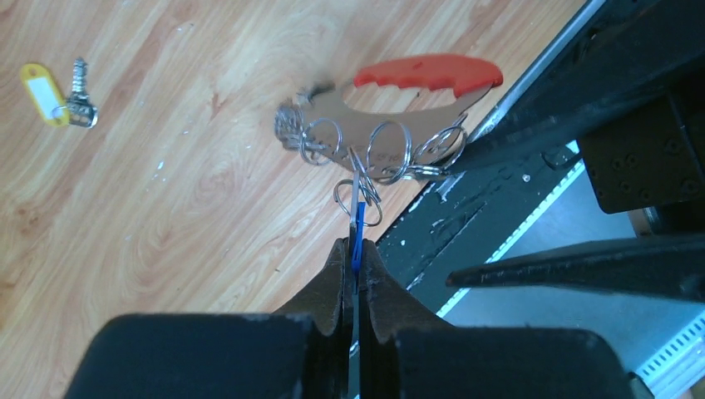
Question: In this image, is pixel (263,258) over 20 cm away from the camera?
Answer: yes

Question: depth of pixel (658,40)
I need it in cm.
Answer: 9.9 cm

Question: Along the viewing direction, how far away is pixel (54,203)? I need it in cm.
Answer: 31.4 cm

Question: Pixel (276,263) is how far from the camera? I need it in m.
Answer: 0.373 m

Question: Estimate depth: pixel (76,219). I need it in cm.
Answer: 32.2 cm

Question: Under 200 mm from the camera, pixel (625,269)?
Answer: yes

